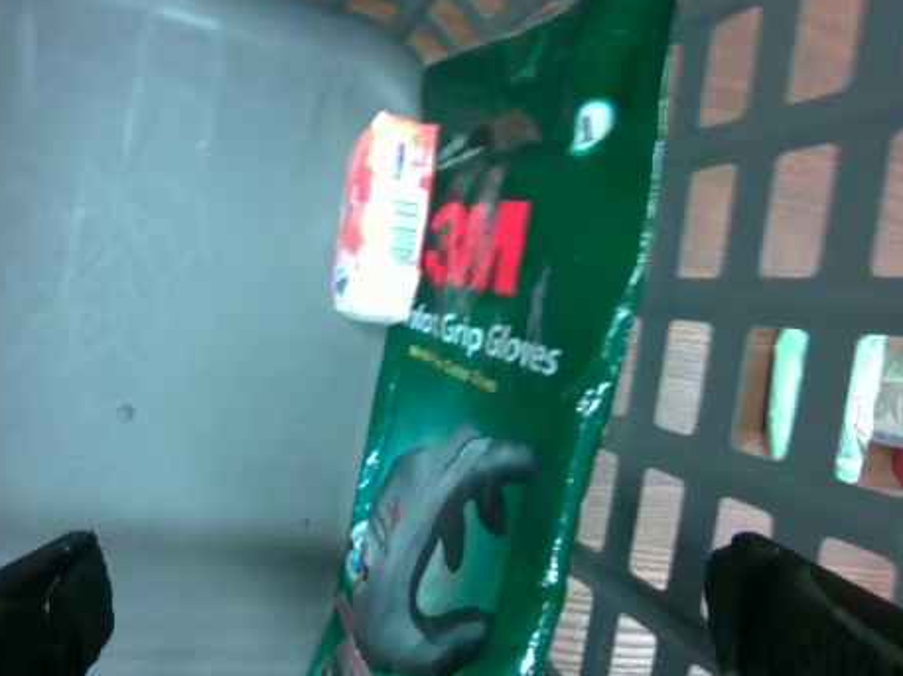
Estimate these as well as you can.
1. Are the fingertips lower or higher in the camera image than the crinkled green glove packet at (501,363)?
The fingertips are lower in the camera image.
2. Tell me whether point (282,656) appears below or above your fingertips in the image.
Point (282,656) appears below the fingertips in the image.
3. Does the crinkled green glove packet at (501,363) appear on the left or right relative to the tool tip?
Right, as far as I can tell.
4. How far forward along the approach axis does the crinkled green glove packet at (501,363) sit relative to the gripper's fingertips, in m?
0.10 m more.
